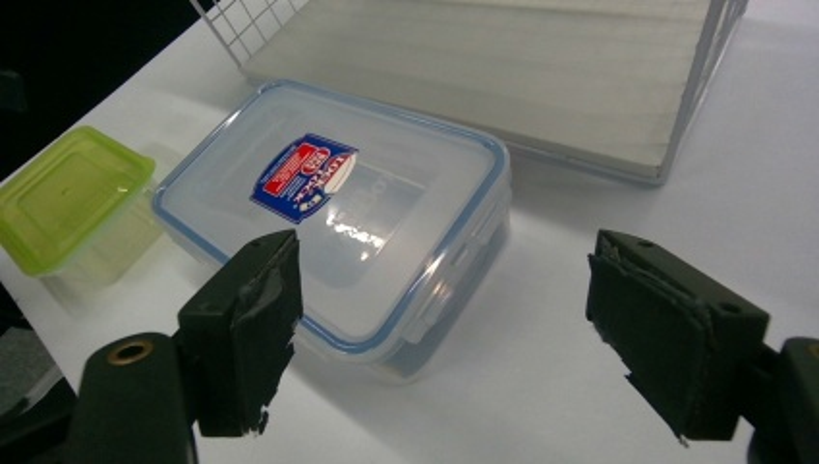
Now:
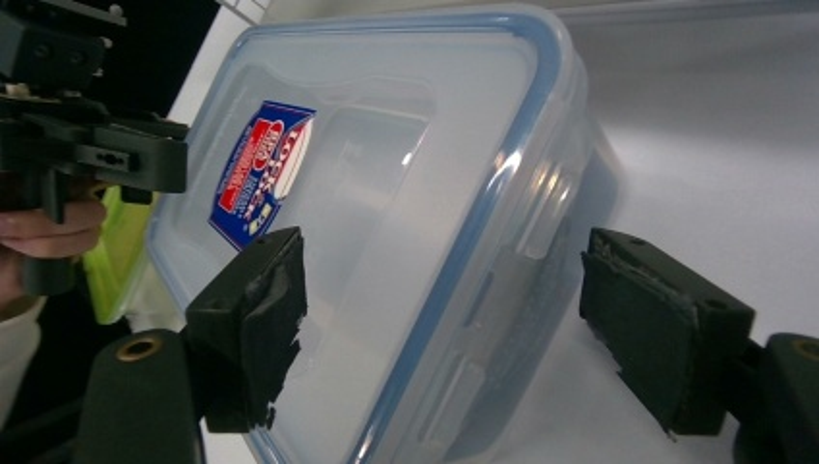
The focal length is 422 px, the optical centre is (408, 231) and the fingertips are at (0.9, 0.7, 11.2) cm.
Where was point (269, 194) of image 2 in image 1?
[319, 189]
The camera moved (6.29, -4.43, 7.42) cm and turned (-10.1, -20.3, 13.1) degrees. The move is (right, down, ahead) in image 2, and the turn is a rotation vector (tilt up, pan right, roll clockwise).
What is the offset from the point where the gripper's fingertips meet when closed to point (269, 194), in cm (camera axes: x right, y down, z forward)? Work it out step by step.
Match in image 1: (319, 189)
Lens distortion: small
Corrected for the turn = (319, 189) rotated by (10.1, 20.3, -13.1) degrees = (453, 117)
Shift in x = 453 − 269 = 184 px
Pixels from centre = 453 − 408 = 45 px
Depth = (focal length × move right − pixels from centre × move ahead) / shift = (422 × 6.29 − 45 × 7.42) / 184 = (2654.38 − 333.9) / 184 = 2320.48 / 184 = 12.6 cm
Right of the camera = (x − centre x) × depth / focal length = (269 − 408) × 12.6 / 422 = -4.2 cm
Down from the camera = (y − centre y) × depth / focal length = (194 − 231) × 12.6 / 422 = -1.1 cm
From the fingertips = (right, down, depth) − fingertips = (-4.2, -1.1, 12.6) − (0.9, 0.7, 11.2) = (-5.1, -1.8, 1.4) cm
Between the fingers? no
